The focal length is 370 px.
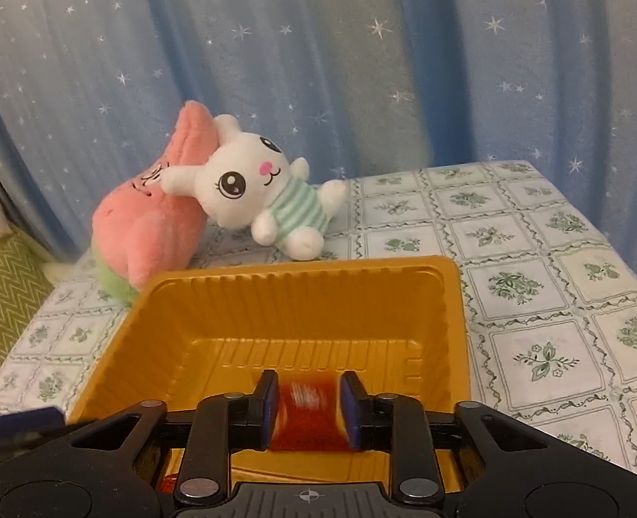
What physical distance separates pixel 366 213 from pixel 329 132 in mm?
246

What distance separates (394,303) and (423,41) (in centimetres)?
44.9

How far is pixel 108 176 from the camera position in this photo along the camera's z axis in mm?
852

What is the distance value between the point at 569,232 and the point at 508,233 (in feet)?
0.244

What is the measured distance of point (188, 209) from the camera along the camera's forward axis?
1.318 ft

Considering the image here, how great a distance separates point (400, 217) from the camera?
0.450 metres

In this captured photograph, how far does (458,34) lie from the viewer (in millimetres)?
481

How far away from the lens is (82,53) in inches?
24.81

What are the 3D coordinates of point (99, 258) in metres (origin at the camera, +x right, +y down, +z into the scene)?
(-0.255, -0.005, 0.386)

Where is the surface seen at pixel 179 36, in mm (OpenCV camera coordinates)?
(-281, -466, 638)

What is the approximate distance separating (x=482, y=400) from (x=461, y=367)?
69 mm

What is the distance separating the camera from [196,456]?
0.205 ft

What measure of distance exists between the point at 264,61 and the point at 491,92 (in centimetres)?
38.0

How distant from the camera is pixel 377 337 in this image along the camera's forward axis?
0.296 m

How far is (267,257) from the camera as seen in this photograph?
0.446 m

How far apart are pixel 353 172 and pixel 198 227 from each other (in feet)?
1.008

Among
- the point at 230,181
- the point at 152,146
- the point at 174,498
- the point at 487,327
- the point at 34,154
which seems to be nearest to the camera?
the point at 174,498

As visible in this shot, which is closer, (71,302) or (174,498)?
(174,498)

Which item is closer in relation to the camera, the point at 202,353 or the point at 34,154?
the point at 202,353

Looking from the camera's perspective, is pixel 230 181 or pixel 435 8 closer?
pixel 230 181

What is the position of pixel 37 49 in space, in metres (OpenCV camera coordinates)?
(-0.712, -0.564, 0.650)

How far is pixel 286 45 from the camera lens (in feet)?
1.857

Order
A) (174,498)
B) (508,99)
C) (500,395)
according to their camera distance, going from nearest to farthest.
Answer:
(174,498), (500,395), (508,99)
